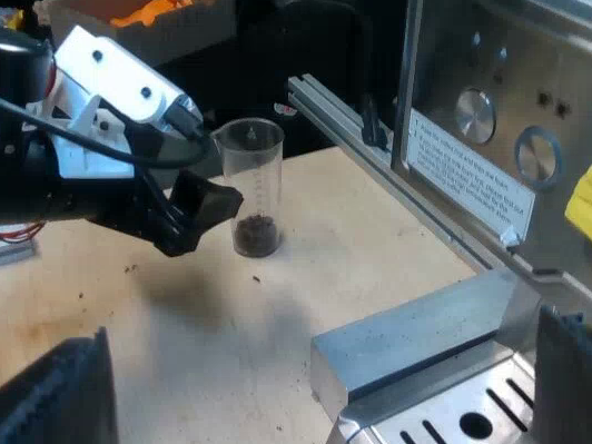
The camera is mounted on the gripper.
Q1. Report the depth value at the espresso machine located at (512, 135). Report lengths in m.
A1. 0.219

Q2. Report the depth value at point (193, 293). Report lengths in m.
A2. 0.555

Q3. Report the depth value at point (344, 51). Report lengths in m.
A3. 1.166

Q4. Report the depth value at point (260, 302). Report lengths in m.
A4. 0.547

